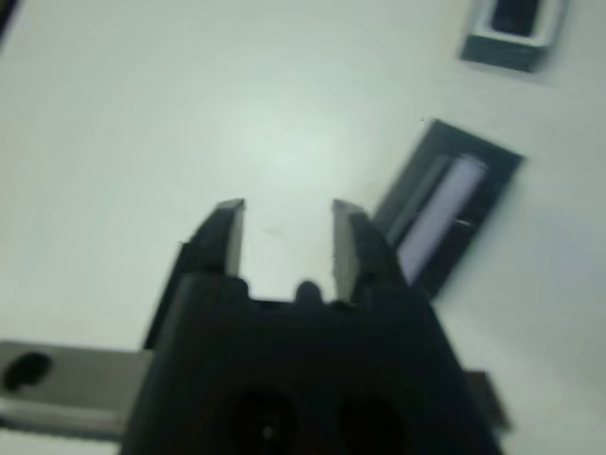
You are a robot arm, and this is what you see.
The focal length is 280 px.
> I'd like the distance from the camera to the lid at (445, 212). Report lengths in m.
0.161 m
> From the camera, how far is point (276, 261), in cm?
21.4 cm
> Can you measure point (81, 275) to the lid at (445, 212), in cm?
32.7 cm
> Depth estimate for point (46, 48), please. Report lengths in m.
0.341 m
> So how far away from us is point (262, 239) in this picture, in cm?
21.9 cm
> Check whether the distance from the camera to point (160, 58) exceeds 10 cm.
yes
